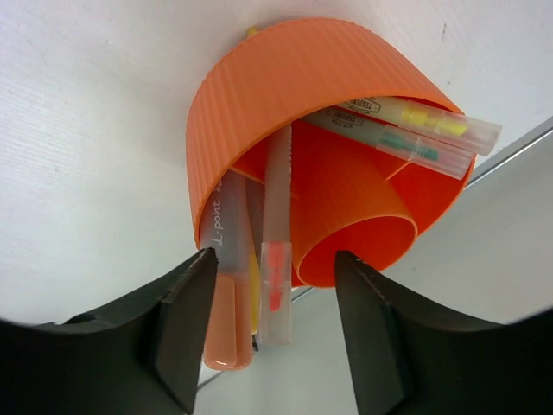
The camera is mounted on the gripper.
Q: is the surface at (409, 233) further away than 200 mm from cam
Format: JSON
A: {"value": false}
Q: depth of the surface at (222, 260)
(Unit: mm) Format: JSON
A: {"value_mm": 159}
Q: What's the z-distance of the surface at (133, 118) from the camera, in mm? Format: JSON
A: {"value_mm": 210}
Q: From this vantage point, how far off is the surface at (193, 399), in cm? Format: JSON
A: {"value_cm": 11.1}
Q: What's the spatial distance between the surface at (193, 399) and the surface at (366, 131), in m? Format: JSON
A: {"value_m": 0.126}
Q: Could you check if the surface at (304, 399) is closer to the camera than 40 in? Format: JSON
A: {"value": true}
